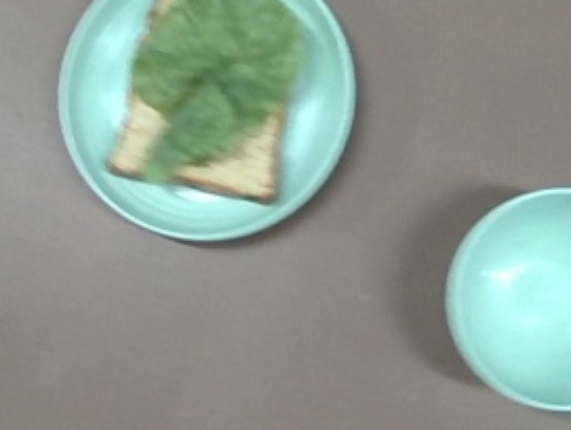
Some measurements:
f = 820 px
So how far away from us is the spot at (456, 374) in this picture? The camera is separated from the spot at (456, 374) by 55.5 cm.
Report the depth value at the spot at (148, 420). Measured from the camera, the spot at (148, 420) is 56.0 cm away.
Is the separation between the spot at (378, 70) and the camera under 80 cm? Yes
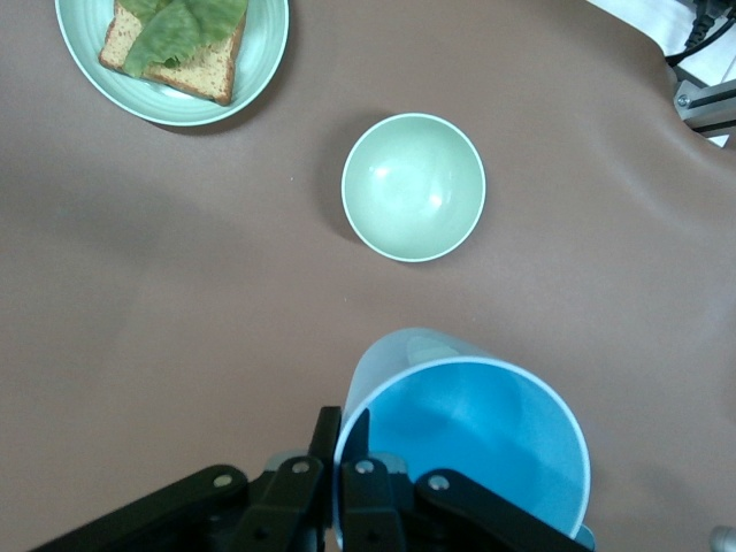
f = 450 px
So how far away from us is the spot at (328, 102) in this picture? The camera is separated from the spot at (328, 102) by 44.3 cm.
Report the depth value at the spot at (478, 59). Measured from the camera, the spot at (478, 59) is 45.2 cm away.
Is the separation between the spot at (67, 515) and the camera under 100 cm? Yes
